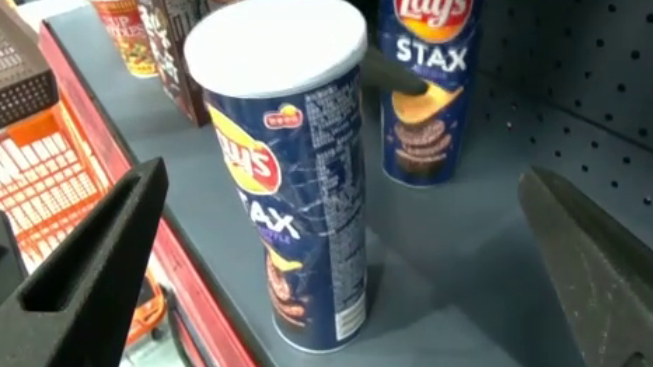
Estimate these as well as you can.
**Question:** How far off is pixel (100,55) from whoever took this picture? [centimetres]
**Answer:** 62.4 cm

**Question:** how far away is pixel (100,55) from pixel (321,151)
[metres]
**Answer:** 0.567 m

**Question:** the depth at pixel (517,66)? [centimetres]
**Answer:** 37.9 cm

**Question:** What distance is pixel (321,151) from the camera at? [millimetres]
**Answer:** 181 mm

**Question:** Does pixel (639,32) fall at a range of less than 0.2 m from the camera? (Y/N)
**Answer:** N

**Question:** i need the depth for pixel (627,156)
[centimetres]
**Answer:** 34.0 cm

